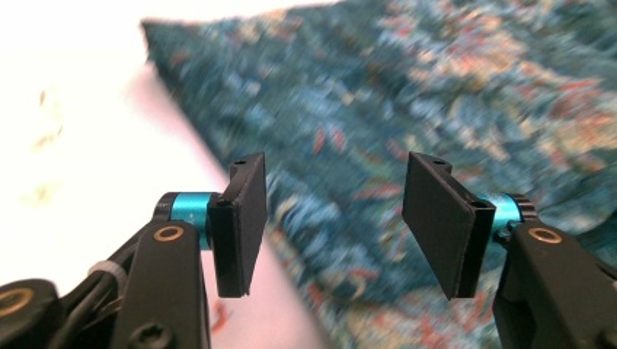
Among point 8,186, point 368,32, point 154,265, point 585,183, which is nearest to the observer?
point 154,265

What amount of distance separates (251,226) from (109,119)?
0.148 m

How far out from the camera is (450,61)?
24.7 cm

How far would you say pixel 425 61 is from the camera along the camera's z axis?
0.245m

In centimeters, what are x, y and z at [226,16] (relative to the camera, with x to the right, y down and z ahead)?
(-7.0, -13.4, 26.6)

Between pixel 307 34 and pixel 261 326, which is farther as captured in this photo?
pixel 307 34

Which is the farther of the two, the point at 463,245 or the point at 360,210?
the point at 360,210

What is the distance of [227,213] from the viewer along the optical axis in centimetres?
7.5

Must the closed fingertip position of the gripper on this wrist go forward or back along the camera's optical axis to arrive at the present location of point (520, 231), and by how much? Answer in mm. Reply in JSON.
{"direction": "back", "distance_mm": 42}

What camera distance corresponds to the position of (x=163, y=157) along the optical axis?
0.170 metres

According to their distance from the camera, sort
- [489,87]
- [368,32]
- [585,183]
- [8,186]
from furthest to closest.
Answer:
1. [368,32]
2. [489,87]
3. [585,183]
4. [8,186]

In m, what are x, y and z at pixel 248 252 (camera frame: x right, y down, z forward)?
(-0.016, 0.021, 0.084)

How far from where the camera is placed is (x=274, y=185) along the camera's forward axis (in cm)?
15.6

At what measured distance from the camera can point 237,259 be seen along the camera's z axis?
0.078 m

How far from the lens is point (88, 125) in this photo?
180mm

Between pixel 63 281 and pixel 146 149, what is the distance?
0.074 metres

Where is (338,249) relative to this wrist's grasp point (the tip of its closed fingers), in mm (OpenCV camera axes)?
(4, 32, 32)

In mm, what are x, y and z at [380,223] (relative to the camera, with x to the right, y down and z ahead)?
(35, 24, 153)

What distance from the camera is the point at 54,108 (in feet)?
0.611

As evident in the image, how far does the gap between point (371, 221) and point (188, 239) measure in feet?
0.336

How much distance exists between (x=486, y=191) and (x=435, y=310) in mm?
78

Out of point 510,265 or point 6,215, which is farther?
point 6,215

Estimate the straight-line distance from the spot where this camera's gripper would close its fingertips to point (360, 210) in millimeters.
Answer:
49

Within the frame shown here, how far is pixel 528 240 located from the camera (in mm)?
67

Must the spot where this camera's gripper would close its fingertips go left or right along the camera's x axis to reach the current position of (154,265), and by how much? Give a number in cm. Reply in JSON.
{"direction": "left", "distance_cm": 3.9}

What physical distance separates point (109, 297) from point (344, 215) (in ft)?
0.348

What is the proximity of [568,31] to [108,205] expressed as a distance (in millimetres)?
393
